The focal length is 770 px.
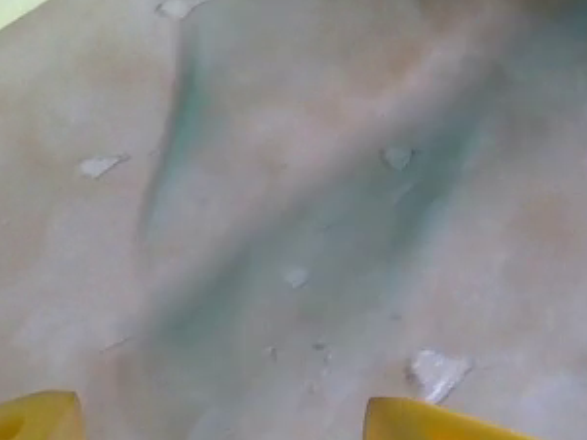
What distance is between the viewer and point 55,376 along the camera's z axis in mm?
164

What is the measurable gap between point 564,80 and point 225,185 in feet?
0.382

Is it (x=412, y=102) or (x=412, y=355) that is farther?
(x=412, y=102)

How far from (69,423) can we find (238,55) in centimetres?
13.6

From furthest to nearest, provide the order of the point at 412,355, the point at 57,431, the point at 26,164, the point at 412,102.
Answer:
the point at 412,102
the point at 412,355
the point at 26,164
the point at 57,431

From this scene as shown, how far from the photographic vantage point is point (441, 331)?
20.0 cm

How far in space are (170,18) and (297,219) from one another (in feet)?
0.208

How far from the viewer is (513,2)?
24.4 centimetres

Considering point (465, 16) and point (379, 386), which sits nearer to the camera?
point (379, 386)

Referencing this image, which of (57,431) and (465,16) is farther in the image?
(465,16)

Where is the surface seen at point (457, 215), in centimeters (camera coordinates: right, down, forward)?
(4.3, -0.2, 21.2)

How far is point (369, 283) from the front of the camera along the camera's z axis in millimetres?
197

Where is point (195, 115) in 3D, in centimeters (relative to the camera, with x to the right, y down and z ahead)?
(-2.5, -2.7, 19.4)

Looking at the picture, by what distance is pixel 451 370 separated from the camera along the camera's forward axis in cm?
19.7

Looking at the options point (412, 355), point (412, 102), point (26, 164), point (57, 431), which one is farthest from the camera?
point (412, 102)

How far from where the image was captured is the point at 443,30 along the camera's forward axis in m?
0.231

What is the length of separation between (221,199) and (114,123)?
3.2 cm

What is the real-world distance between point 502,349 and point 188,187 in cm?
9.0

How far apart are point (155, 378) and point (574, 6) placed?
0.179 metres

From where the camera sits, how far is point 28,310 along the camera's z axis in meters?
0.166

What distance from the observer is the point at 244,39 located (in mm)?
206

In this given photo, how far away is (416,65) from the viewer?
223 millimetres

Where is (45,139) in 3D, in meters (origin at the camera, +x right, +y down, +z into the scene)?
(-0.059, -0.019, 0.178)
